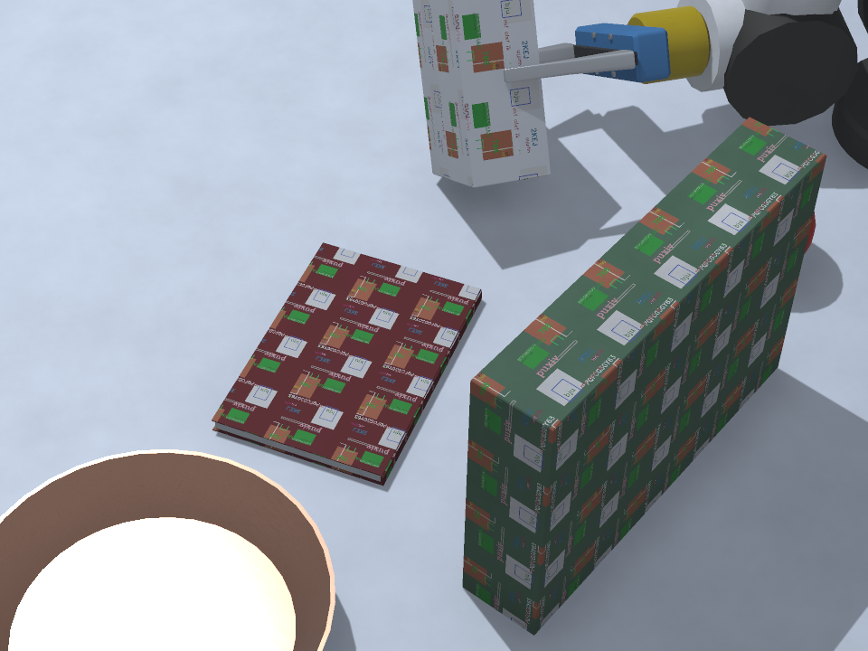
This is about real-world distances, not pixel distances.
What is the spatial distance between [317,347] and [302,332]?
2.0cm

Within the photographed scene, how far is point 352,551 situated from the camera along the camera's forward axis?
3.985 feet

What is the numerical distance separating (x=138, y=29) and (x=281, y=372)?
0.441 m

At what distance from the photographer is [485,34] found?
134.5 cm

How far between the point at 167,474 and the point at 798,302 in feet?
1.651

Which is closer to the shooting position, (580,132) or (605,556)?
(605,556)

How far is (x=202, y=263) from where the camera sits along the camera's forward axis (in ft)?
4.588

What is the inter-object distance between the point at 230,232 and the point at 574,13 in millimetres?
407

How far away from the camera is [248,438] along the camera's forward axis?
1.279 m

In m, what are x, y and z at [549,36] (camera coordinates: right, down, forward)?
(0.103, -0.258, 1.594)

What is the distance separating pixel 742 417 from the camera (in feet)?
4.260

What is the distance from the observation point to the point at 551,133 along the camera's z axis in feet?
4.943

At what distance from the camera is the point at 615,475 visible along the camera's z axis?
1143mm

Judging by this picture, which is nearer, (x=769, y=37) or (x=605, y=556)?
(x=605, y=556)

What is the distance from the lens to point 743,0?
4.667 feet

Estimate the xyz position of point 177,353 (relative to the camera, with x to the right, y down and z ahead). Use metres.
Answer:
(-0.191, 0.021, 1.334)

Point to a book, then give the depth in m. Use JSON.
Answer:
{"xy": [349, 363], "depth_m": 1.315}

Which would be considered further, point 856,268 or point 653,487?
point 856,268
